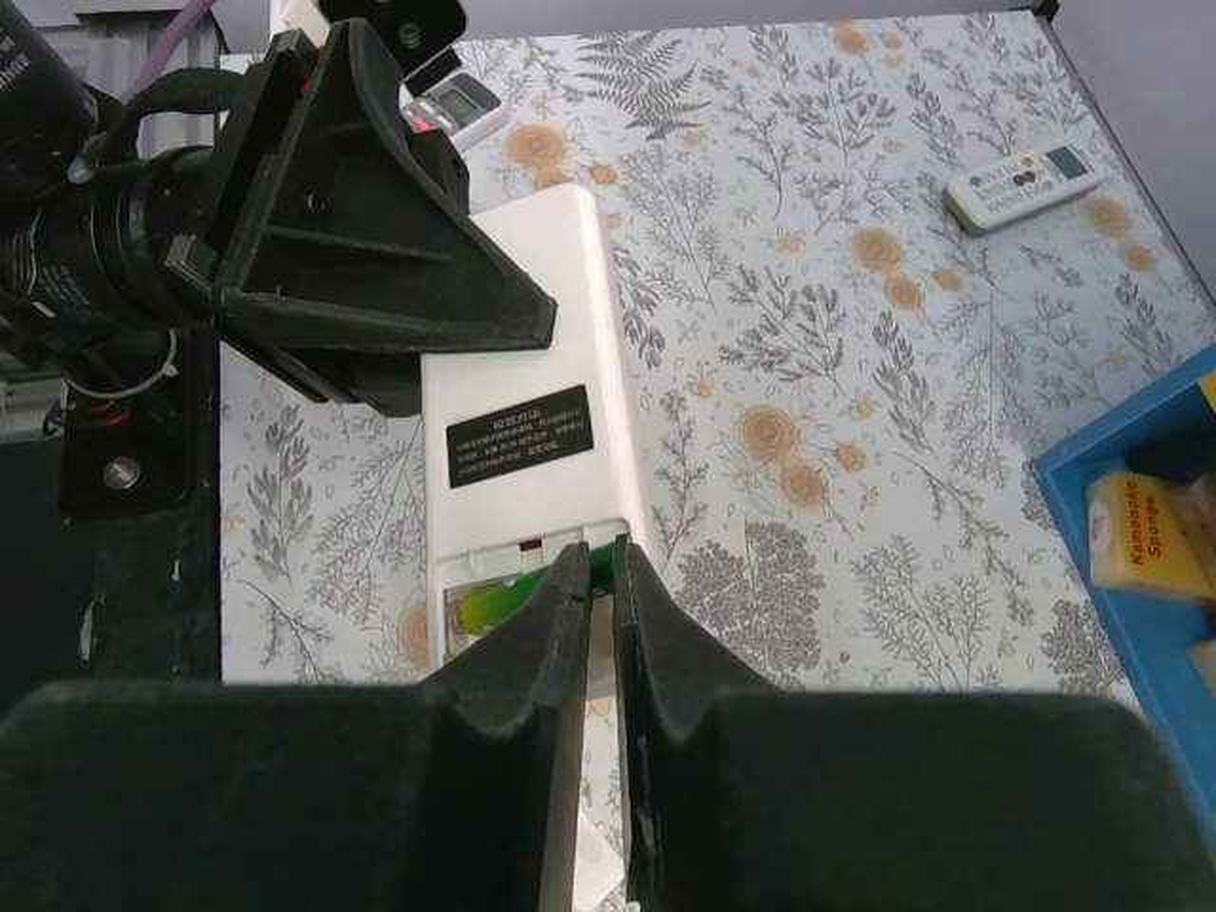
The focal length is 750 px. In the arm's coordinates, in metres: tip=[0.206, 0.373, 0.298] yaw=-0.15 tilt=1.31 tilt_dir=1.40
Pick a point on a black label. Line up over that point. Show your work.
Black label: pixel (538, 432)
Spot straight below the gripper: (599, 570)
Error right in the image: about -0.014 m
Error up in the image: about 0.034 m
Image right, in the arm's axes = (cos(yaw), sin(yaw)) = (cos(-0.15), sin(-0.15)) = (0.989, -0.149)
Image up, in the arm's axes = (-sin(yaw), cos(yaw)) = (0.149, 0.989)
Move = error right * image right + error up * image up = -0.014 * (0.989, -0.149) + 0.034 * (0.149, 0.989) = (-0.009, 0.036) m
New position = tip + move = (0.206, 0.373) + (-0.009, 0.036) = (0.197, 0.409) m
Distance to move = sqrt((-0.009)^2 + 0.036^2) = 0.037 m
Already lined up (within 0.02 m)? 0.037 >= 0.02, so no
